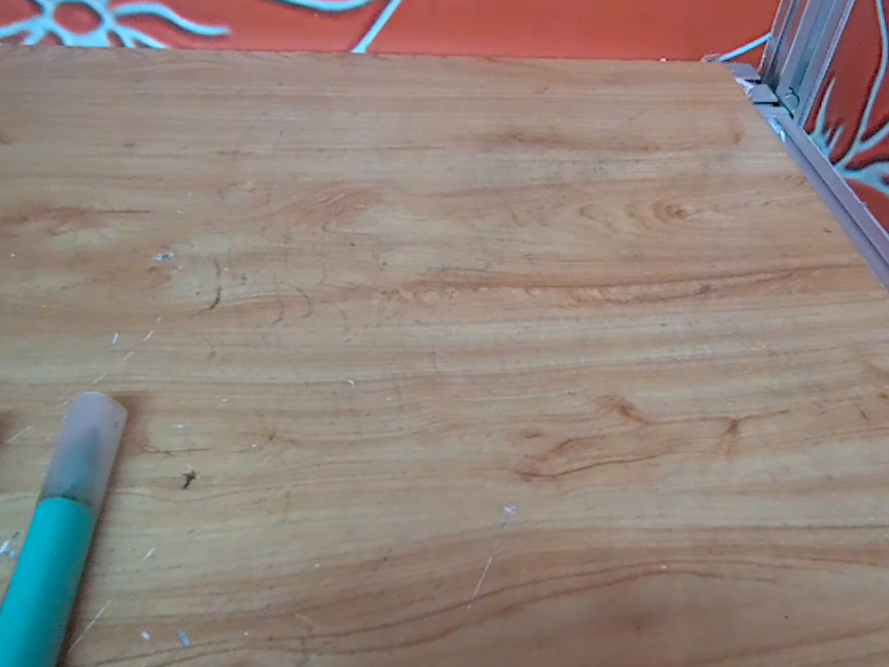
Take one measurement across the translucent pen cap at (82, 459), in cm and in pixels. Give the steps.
Actual size ≈ 3.2 cm
Endpoints: (70, 499), (103, 394)
Size in pixels = √((103 − 70)² + (499 − 394)²) = 110 px
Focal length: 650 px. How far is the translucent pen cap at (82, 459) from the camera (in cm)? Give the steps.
Distance from the camera = focal length × actual size ÷ size in pixels = 650 × 3.2 ÷ 110 = 18.9 cm
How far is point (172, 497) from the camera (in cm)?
19.7
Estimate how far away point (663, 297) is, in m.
0.279
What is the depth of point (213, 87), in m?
0.348
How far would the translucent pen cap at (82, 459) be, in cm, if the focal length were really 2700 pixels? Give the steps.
Distance from the camera = focal length × actual size ÷ size in pixels = 2700 × 3.2 ÷ 110 = 78.5 cm
